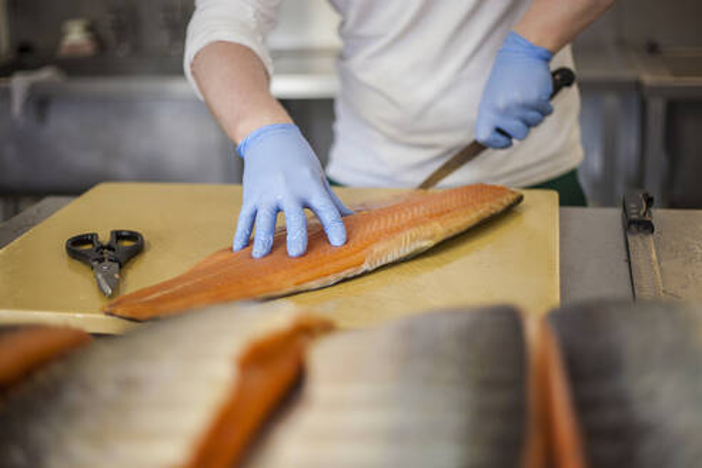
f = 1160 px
**Question:** distance camera the salmon fillet @ column 321, row 256
**Answer:** Approximately 1.50 metres.

**Question:** Which is farther from the spot the photo was taken from, the blue latex glove @ column 284, row 191 or the knife @ column 480, row 147?
**Answer:** The knife.

**Question:** How far away does the scissors sit from the point where this was shot?
**Answer:** Approximately 1.55 metres.

**Question:** How far is it from the salmon fillet @ column 321, row 256 over to the blue latex glove @ column 284, row 191?
**Answer:** Approximately 0.14 metres.

